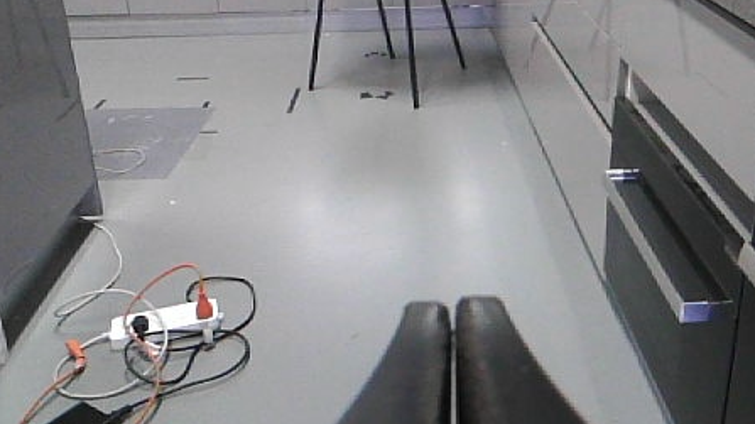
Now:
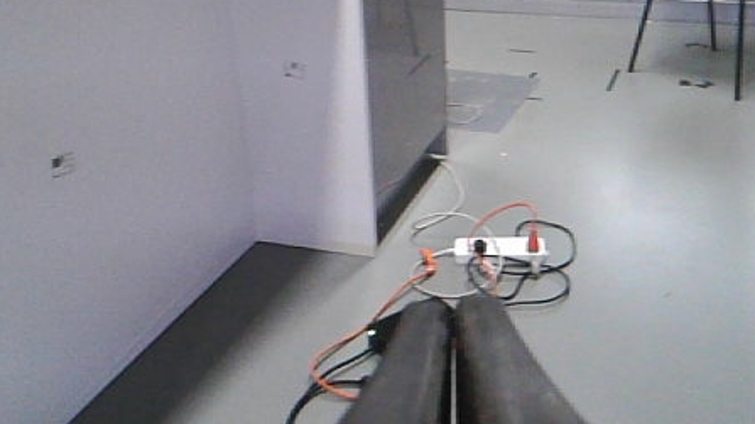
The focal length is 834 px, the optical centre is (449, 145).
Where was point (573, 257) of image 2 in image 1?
[253, 313]
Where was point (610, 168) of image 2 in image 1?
[292, 200]
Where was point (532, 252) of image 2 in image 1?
[203, 318]
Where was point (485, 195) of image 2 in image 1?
[150, 255]
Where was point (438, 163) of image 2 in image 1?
[92, 225]
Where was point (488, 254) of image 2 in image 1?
[151, 331]
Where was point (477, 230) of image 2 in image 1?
[135, 305]
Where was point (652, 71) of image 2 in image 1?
[333, 87]
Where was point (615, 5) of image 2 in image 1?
[291, 20]
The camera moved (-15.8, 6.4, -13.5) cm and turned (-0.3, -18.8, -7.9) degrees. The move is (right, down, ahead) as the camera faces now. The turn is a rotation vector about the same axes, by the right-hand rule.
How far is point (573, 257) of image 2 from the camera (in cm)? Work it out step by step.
Match in image 1: (253, 313)
Lens distortion: small
Without the rotation = (253, 313) rotated by (0.3, 18.8, 7.9) degrees = (509, 295)
Parallax in x = 509 − 573 = -64 px
Pixels from centre = 509 − 449 = 60 px
Depth = (focal length × move right − pixels from centre × move ahead) ÷ parallax = (834 × (-15.8) − 60 × (-13.5)) ÷ (-64) = (-13177.2 − (-810)) ÷ (-64) = -12367.2 ÷ (-64) = 193.2 cm
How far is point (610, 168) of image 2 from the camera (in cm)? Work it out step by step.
Match in image 1: (292, 200)
Lens distortion: small
Without the rotation = (292, 200) rotated by (0.3, 18.8, 7.9) degrees = (562, 192)
Parallax in x = 562 − 610 = -48 px
Pixels from centre = 562 − 449 = 113 px
Depth = (focal length × move right − pixels from centre × move ahead) ÷ parallax = (834 × (-15.8) − 113 × (-13.5)) ÷ (-48) = (-13177.2 − (-1525.5)) ÷ (-48) = -11651.7 ÷ (-48) = 242.7 cm
